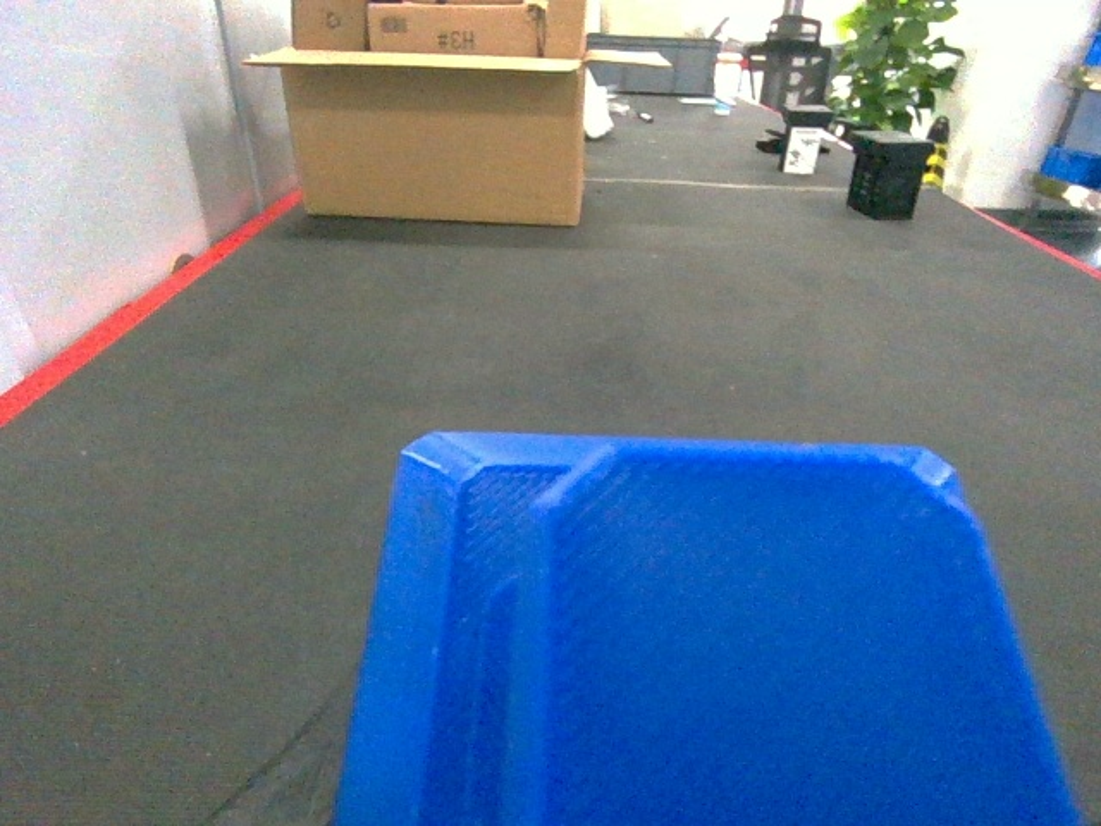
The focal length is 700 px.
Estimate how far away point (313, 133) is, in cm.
108.5
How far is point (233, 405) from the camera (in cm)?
63.9
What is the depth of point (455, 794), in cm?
6.9
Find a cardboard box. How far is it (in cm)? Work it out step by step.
Position in the image: (510, 30)
Edge pixels: (369, 29), (544, 29)
Apparent size = 544 - 369 = 175 px
True size ~ 26.4 cm
Depth = focal length * true size / apparent size = 700 * 26.4 / 175 = 105.6 cm
